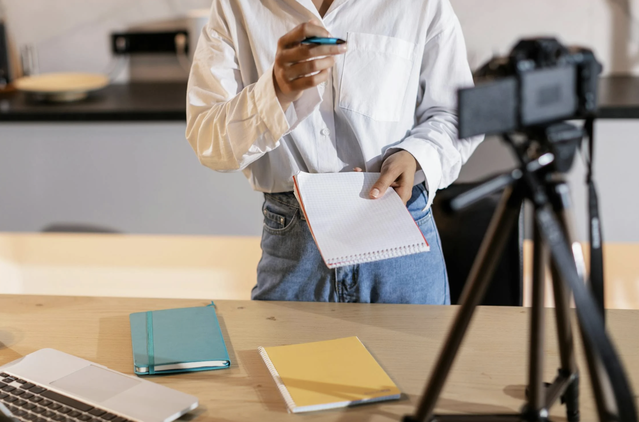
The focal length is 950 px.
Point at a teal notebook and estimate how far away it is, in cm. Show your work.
Pixel: (177, 340)
Endpoints: (132, 340), (224, 341)
Size in pixels = √((224 - 132)² + (341 - 340)²) = 92 px
Actual size ≈ 14.2 cm
Distance = focal length · actual size / size in pixels = 950 · 14.2 / 92 = 146.6 cm
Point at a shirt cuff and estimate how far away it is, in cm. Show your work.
Pixel: (270, 106)
Endpoints: (261, 75), (279, 139)
Size in pixels = √((279 - 261)² + (139 - 75)²) = 66 px
Actual size ≈ 10.4 cm
Distance = focal length · actual size / size in pixels = 950 · 10.4 / 66 = 149.7 cm
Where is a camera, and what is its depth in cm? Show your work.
Pixel: (530, 89)
Endpoints: (459, 113), (601, 64)
Size in pixels = √((601 - 459)² + (113 - 64)²) = 150 px
Actual size ≈ 16.8 cm
Distance = focal length · actual size / size in pixels = 950 · 16.8 / 150 = 106.4 cm
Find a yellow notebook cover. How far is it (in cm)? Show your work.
Pixel: (327, 374)
Endpoints: (267, 366), (399, 389)
Size in pixels = √((399 - 267)² + (389 - 366)²) = 134 px
Actual size ≈ 19.2 cm
Distance = focal length · actual size / size in pixels = 950 · 19.2 / 134 = 136.1 cm
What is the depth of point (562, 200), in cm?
108.7
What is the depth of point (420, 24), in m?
1.730
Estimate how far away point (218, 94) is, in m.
1.674
